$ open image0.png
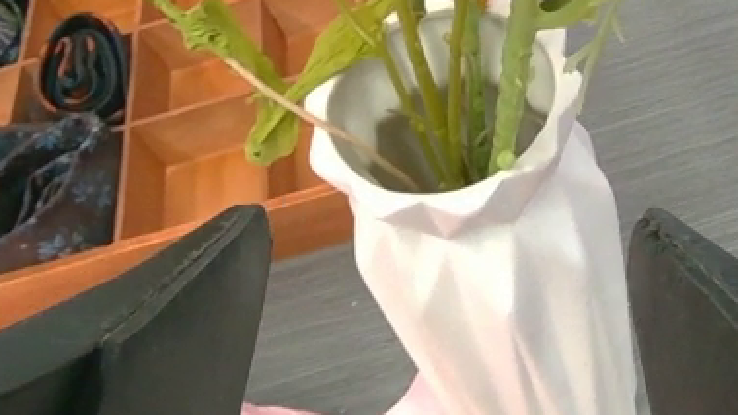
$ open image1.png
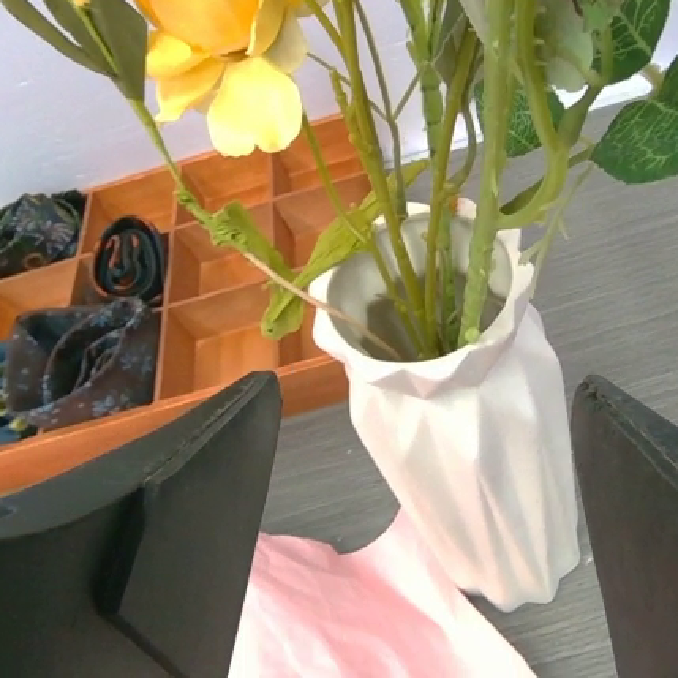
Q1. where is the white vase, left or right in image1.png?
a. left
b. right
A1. b

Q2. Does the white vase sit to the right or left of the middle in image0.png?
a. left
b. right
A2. b

